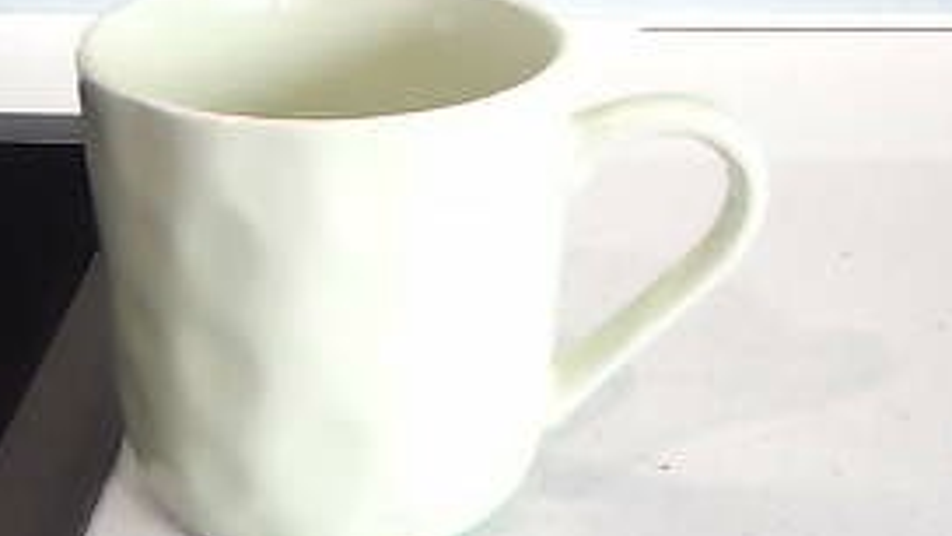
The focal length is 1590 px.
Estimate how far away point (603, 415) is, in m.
0.35
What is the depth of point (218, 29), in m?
0.32
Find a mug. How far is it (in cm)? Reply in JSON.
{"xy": [334, 159], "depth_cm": 25.6}
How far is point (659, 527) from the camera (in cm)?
31.1
